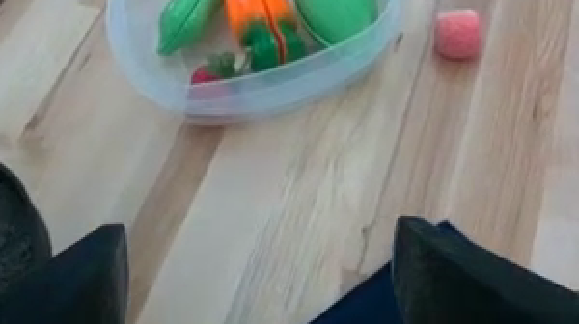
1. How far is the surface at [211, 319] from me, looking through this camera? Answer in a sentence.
I'd say 0.320 m.
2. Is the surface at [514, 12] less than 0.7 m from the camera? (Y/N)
Y
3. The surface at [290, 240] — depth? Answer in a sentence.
I'd say 0.340 m.
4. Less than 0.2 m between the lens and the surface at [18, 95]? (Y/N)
N
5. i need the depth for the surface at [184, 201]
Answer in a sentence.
It's roughly 0.357 m from the lens.
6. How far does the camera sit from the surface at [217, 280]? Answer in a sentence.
I'd say 0.330 m.
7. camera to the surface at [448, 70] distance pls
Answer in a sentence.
I'd estimate 0.392 m.
